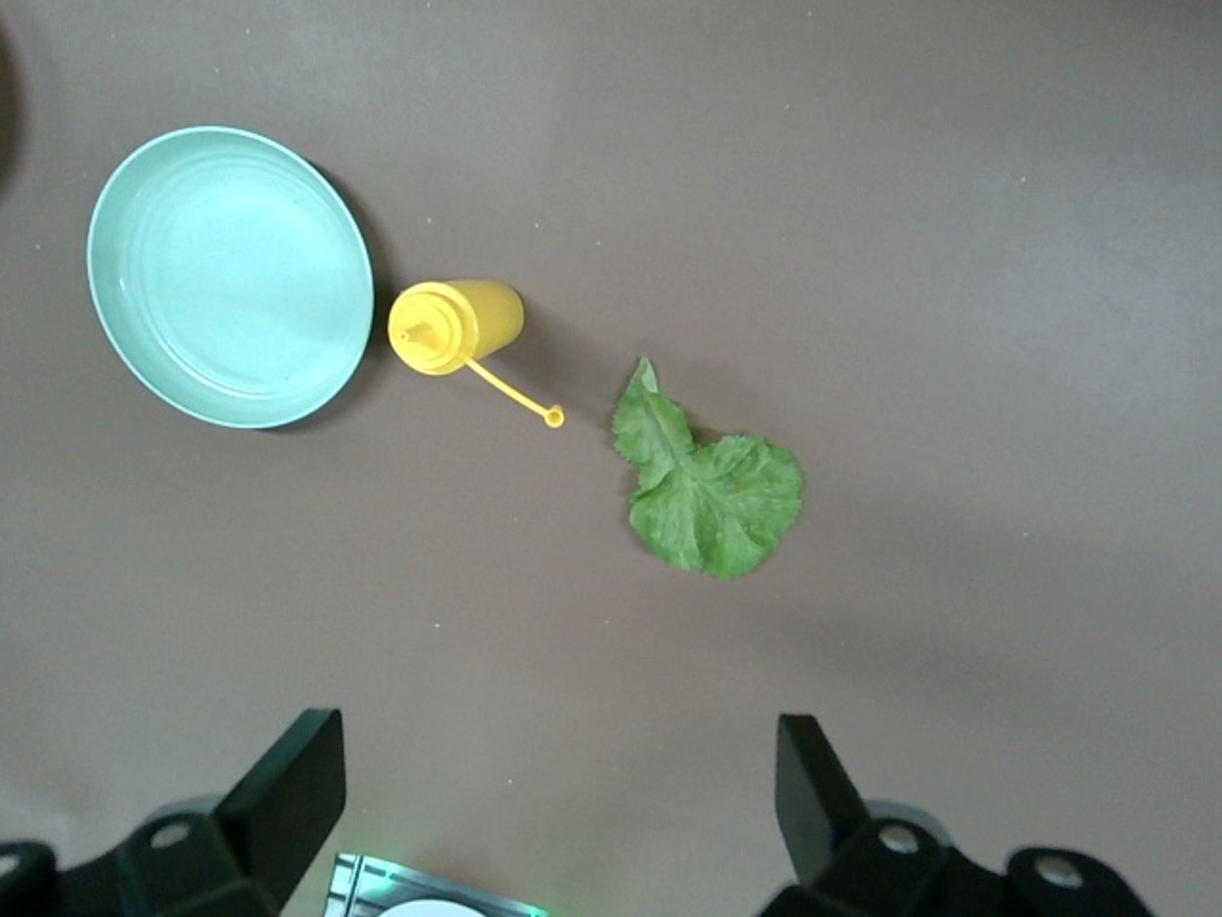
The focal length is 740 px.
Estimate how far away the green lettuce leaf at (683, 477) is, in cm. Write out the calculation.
Actual size ~ 14.5 cm
Edge pixels: (613, 432), (780, 540)
Size in the image = sqrt((780 - 613)**2 + (540 - 432)**2) = 199 px
Depth = focal length * actual size / size in the image = 740 * 14.5 / 199 = 53.9 cm
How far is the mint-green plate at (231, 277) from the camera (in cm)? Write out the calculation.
Actual size ~ 19.8 cm
Edge pixels: (119, 166), (339, 386)
Size in the image = sqrt((339 - 119)**2 + (386 - 166)**2) = 311 px
Depth = focal length * actual size / size in the image = 740 * 19.8 / 311 = 47.1 cm
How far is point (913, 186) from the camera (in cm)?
47.8
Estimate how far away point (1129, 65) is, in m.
0.45
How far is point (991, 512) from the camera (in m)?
0.53
